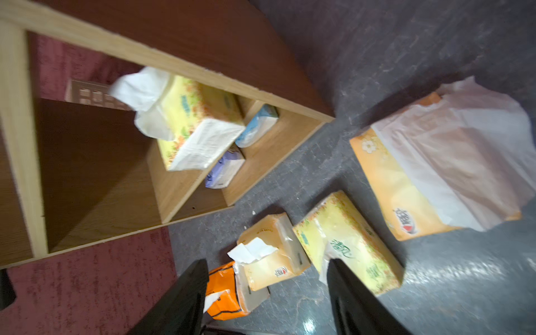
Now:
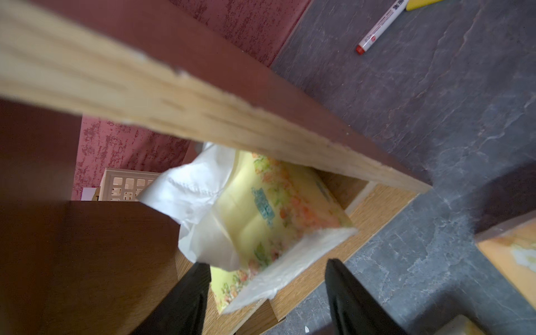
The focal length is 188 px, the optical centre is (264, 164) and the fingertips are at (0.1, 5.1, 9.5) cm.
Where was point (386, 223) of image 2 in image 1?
[309, 136]
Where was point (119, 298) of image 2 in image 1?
[104, 177]
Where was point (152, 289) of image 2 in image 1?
[130, 175]
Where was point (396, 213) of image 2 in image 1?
[315, 128]
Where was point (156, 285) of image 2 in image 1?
[132, 172]
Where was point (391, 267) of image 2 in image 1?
[309, 166]
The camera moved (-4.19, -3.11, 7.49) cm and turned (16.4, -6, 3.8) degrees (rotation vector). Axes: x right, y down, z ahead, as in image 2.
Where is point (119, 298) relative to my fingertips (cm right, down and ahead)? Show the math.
In image 1: (104, 177)
Lens distortion: small, but non-square pixels can throw off triangulation
Depth ≈ 23.9 cm
Right of the camera ≈ -18.5 cm
Down from the camera ≈ 16.0 cm
Offset = (right, down, depth) − fingertips = (-18.5, 16.0, 23.9) − (0.1, 5.1, 9.5) = (-18.6, 10.9, 14.4) cm
Between the fingers? no
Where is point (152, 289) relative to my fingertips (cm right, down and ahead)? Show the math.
In image 1: (130, 175)
Lens distortion: small, but non-square pixels can throw off triangulation
Depth ≈ 26.4 cm
Right of the camera ≈ -15.7 cm
Down from the camera ≈ 16.5 cm
Offset = (right, down, depth) − fingertips = (-15.7, 16.5, 26.4) − (0.1, 5.1, 9.5) = (-15.8, 11.4, 16.9) cm
Between the fingers? no
